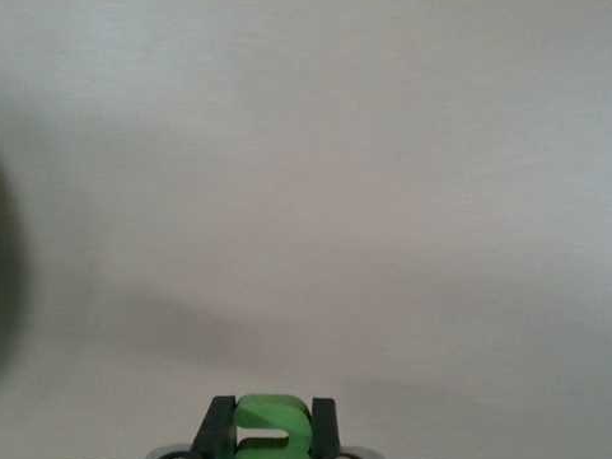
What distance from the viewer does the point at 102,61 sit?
21.9 cm

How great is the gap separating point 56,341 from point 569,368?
24.4cm

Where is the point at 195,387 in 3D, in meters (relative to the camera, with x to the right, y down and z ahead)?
(-0.054, 0.077, 0.236)

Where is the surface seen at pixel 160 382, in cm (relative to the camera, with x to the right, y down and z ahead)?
(-7.1, 7.5, 23.6)

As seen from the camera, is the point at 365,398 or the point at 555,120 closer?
the point at 555,120

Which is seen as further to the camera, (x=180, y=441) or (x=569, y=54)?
(x=180, y=441)

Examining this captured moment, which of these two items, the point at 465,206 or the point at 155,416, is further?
the point at 155,416

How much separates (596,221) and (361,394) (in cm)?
13.0

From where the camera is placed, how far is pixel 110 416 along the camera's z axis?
0.789 ft

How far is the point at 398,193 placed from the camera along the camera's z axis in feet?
0.715

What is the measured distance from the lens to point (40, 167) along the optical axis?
22.7 cm

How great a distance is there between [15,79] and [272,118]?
11.8 cm

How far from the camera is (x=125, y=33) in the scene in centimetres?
21.7

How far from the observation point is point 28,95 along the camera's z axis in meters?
0.224

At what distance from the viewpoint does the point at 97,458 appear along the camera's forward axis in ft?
0.800

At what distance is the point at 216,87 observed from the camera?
21.7 centimetres

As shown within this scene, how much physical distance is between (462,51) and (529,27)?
1.11 inches

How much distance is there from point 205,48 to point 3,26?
91 millimetres

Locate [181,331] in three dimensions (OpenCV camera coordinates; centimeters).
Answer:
(-6.0, 4.9, 23.2)

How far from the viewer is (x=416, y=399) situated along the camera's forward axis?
229mm

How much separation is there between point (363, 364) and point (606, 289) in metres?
0.113
